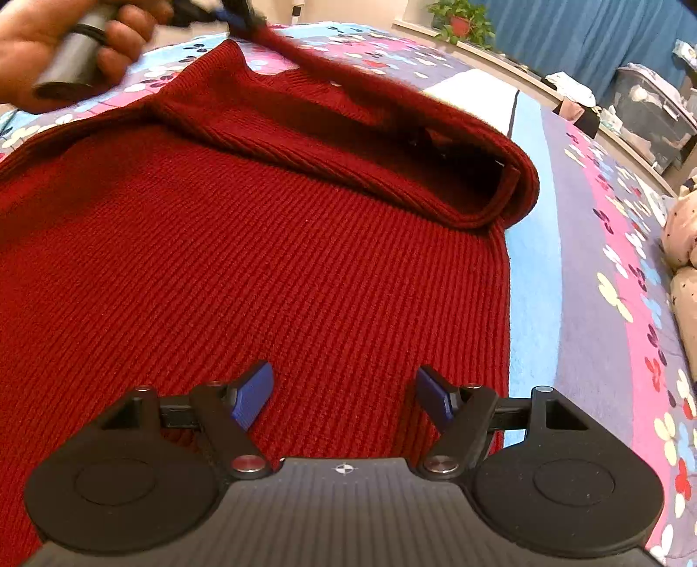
The surface at (x=138, y=139) lies at roughly 24.7 centimetres from the camera.
Between the surface at (x=431, y=43) and the surface at (x=462, y=507), the distance is 201.1 centimetres.
The depth gap between the surface at (x=115, y=392) and the farther surface at (x=281, y=66) is 36.3 centimetres.
Between the surface at (x=462, y=507) and the surface at (x=490, y=235), the greater distance from the camera belongs to the surface at (x=490, y=235).
The range from the camera to the surface at (x=556, y=280) is 27.9 centimetres.
Looking through the camera, the surface at (x=431, y=43) is about 138.8 centimetres away.
